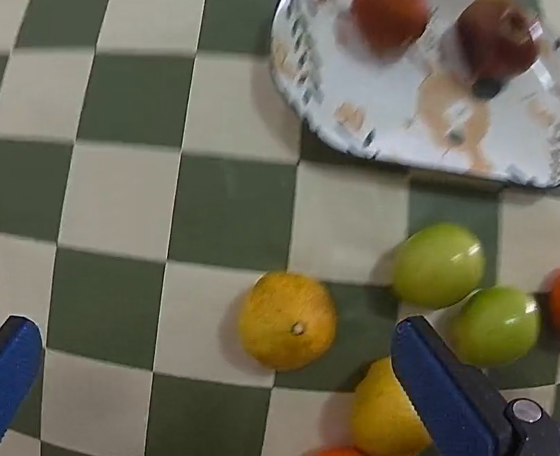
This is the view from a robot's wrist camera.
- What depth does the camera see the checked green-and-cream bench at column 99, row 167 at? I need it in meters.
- Somewhere near 0.274 m.
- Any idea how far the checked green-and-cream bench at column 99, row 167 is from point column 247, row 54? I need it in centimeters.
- That's roughly 13.4 cm.
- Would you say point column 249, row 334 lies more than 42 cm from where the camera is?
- no
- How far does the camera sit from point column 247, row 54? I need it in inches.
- Approximately 11.5 in.
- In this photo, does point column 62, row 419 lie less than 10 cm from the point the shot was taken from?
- no
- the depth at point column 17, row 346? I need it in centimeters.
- Roughly 8.7 cm from the viewpoint.
